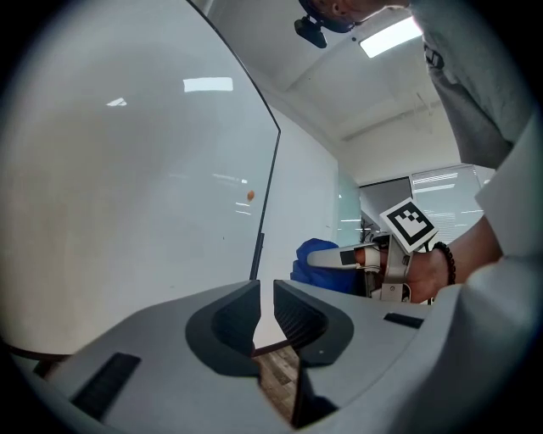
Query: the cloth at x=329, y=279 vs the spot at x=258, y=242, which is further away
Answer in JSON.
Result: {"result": "spot at x=258, y=242"}
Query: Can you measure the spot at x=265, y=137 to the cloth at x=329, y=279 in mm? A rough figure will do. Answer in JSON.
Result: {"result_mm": 598}
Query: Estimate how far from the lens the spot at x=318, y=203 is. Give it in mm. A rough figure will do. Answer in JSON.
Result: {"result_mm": 1359}
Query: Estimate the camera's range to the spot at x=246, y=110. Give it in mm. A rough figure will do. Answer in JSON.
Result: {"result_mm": 395}
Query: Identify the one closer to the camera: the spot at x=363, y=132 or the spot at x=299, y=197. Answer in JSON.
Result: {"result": "spot at x=299, y=197"}
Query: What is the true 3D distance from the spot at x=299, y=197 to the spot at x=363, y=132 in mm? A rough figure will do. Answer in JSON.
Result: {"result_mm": 2414}
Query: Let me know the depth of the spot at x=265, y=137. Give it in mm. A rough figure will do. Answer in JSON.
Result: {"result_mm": 532}
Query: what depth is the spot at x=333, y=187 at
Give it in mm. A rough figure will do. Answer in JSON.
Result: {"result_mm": 1578}
